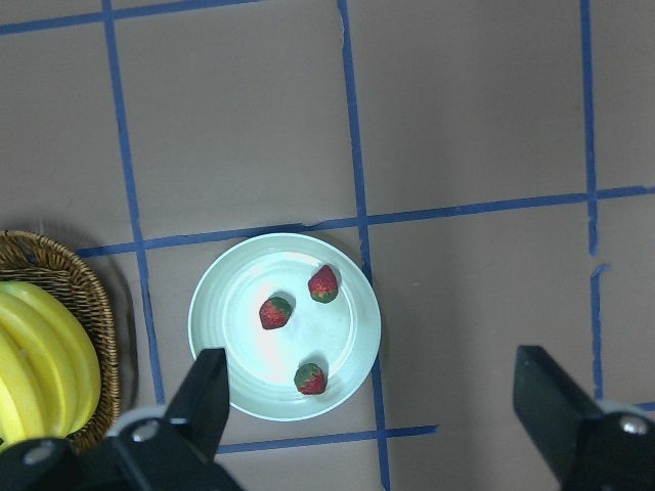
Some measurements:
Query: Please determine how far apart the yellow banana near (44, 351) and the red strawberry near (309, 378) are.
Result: 25.2 cm.
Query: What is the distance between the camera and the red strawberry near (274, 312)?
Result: 48.2 cm.
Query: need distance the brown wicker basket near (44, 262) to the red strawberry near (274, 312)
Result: 24.8 cm.
